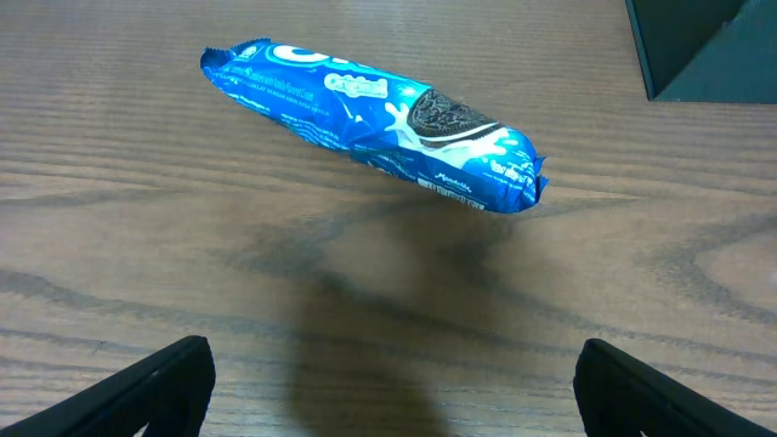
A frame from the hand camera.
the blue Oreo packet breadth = 0.047 m
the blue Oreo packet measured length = 0.184 m
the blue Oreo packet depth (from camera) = 0.194 m
